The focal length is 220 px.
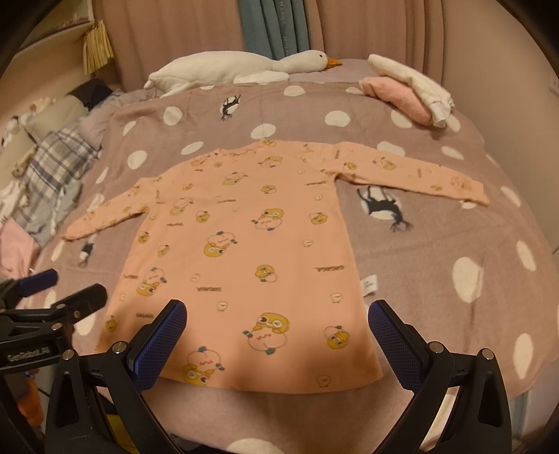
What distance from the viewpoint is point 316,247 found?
10.74 inches

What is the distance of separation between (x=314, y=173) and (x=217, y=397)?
36.7cm

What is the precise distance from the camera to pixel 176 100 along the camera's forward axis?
547mm

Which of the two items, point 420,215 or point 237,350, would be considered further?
point 420,215

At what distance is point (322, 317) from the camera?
218 millimetres

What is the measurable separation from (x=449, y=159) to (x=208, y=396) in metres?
0.630

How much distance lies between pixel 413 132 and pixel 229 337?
0.620m

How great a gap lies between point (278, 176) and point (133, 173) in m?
0.449

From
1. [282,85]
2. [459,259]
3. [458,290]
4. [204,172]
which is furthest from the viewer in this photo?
[282,85]

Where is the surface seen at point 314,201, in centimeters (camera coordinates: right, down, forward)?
(5.5, -6.0, 32.6)

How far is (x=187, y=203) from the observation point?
369 mm

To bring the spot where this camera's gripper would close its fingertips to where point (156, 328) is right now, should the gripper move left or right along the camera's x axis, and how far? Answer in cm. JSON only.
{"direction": "left", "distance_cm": 5.5}

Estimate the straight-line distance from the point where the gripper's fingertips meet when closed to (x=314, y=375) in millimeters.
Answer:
114

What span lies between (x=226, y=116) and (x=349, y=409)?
710 mm

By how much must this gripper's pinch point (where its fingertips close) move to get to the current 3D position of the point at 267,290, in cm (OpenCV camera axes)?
(-1.4, 2.2, 11.7)

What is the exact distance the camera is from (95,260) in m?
0.318

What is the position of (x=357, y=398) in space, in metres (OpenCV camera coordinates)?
(0.077, 0.154, 0.158)

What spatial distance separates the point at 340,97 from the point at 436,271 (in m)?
0.540

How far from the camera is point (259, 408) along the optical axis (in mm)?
164

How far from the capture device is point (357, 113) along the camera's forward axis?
486 millimetres

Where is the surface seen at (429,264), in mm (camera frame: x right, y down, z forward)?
(198, 32, 234)

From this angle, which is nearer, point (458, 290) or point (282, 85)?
point (458, 290)

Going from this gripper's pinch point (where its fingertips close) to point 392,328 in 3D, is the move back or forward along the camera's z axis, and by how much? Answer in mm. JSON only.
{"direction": "back", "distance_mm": 46}

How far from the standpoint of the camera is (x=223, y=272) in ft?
0.879

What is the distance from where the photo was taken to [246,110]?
0.542 m

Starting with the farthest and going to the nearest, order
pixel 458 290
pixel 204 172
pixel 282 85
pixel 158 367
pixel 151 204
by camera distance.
1. pixel 282 85
2. pixel 204 172
3. pixel 151 204
4. pixel 458 290
5. pixel 158 367

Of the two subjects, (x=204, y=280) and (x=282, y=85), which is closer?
(x=204, y=280)
